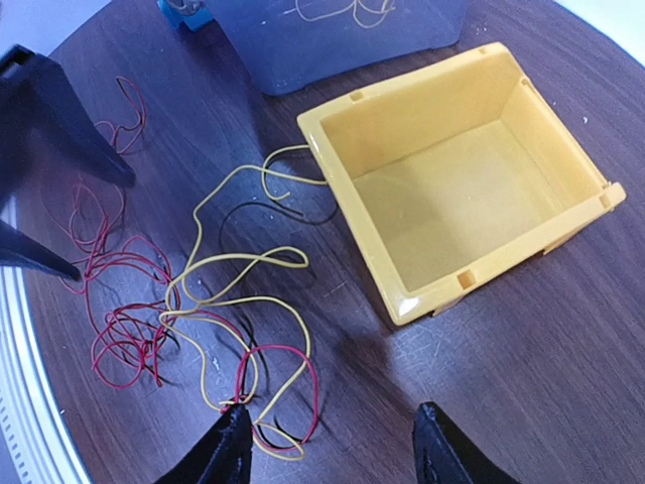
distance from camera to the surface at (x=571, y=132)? Close to 22.7 cm.
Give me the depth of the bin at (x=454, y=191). Roughly 22.7 cm.
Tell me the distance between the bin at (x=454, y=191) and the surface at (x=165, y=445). Somewhere around 28.1 cm.
